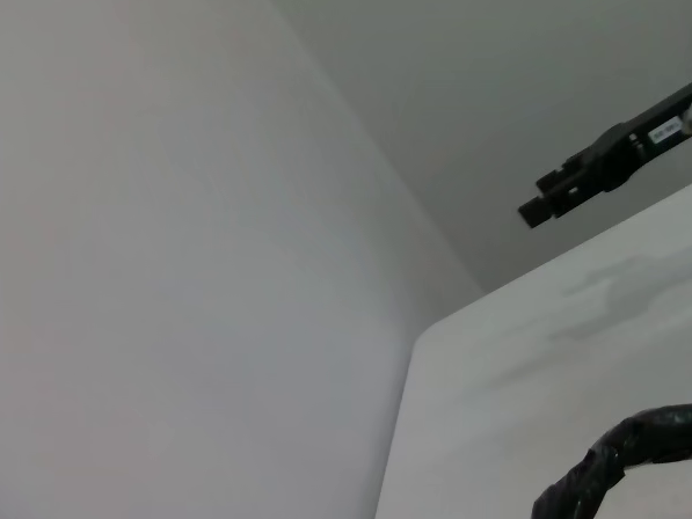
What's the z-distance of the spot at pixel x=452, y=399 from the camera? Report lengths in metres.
0.629 metres.
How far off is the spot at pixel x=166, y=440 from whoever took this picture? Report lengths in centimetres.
42.2 centimetres.
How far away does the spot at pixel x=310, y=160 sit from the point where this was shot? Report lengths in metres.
0.757 metres.
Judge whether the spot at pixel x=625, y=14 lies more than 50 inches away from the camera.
No.
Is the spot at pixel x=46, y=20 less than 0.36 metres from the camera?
No.
